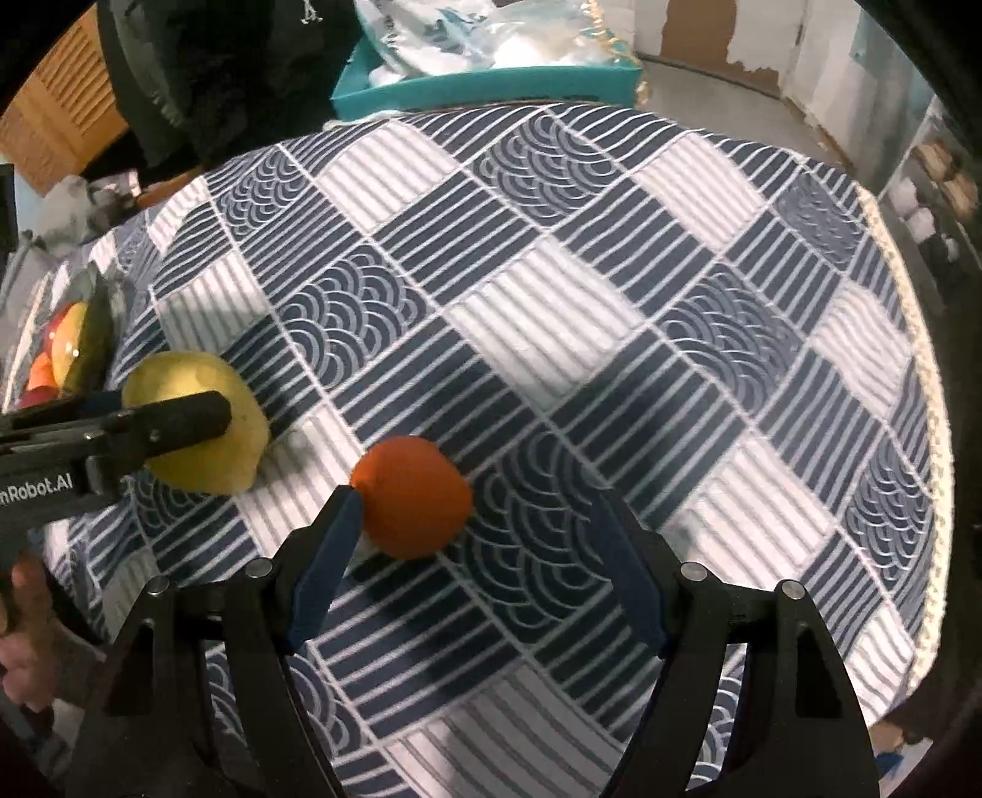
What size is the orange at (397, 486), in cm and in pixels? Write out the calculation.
True span ≈ 4.3 cm
Edges: (367, 452), (448, 543)
Span in the image = √((448 - 367)² + (543 - 452)²) = 122 px
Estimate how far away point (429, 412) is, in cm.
17.4
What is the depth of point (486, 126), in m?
0.204
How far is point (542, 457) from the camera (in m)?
0.161
